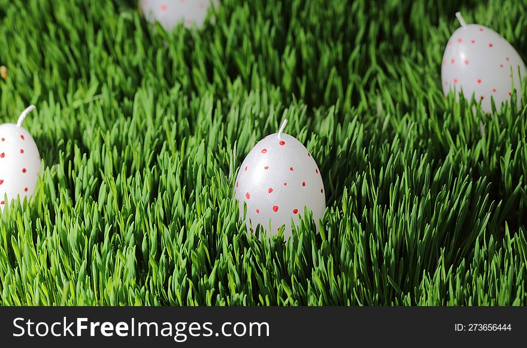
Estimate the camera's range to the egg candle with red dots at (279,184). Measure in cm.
47.0 cm
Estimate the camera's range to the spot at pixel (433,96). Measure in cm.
57.9 cm
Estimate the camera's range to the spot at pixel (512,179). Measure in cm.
53.5 cm
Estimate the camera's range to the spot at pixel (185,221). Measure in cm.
48.9 cm
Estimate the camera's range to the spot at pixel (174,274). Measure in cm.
45.7 cm
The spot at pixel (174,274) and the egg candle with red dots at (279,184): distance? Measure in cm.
7.0 cm
